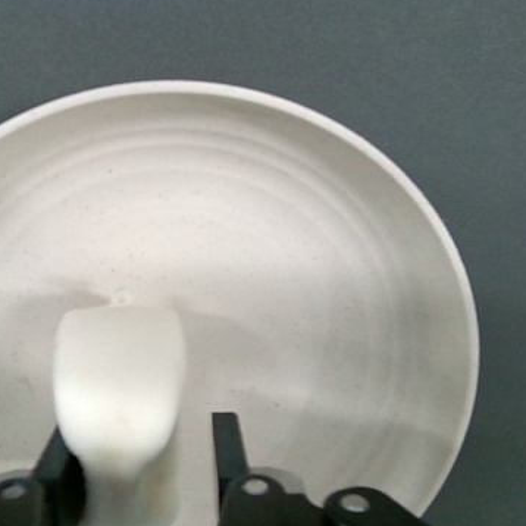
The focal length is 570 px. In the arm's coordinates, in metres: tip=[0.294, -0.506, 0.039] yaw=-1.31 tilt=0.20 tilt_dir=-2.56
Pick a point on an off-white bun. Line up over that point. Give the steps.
Off-white bun: at (121, 395)
Going straight down, the gripper lands at: (151, 469)
Gap right in the image ~ -0.006 m
Gap up in the image ~ 0.037 m
Image right, in the arm's axes = (cos(yaw), sin(yaw)) = (cos(-1.31), sin(-1.31)) = (0.258, -0.966)
Image up, in the arm's axes = (-sin(yaw), cos(yaw)) = (0.966, 0.258)
Move = gap right * image right + gap up * image up = -0.006 * (0.258, -0.966) + 0.037 * (0.966, 0.258) = (0.034, 0.015) m
New position = tip + move = (0.294, -0.506) + (0.034, 0.015) = (0.328, -0.491) m
Length of the move = sqrt(0.034**2 + 0.015**2) = 0.037 m
Already lined up (within 0.02 m)? 0.037 >= 0.02, so no
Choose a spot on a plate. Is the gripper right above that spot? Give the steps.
Plate: at (298, 232)
Going straight down, the gripper lands at: (151, 469)
Gap right in the image ~ 0.052 m
Gap up in the image ~ 0.058 m
Image right, in the arm's axes = (cos(yaw), sin(yaw)) = (cos(-1.31), sin(-1.31)) = (0.258, -0.966)
Image up, in the arm's axes = (-sin(yaw), cos(yaw)) = (0.966, 0.258)
Move = gap right * image right + gap up * image up = 0.052 * (0.258, -0.966) + 0.058 * (0.966, 0.258) = (0.069, -0.035) m
New position = tip + move = (0.294, -0.506) + (0.069, -0.035) = (0.363, -0.541) m
Length of the move = sqrt(0.069**2 + (-0.035)**2) = 0.077 m
Lined up (within 0.02 m)? 0.077 >= 0.02, so no
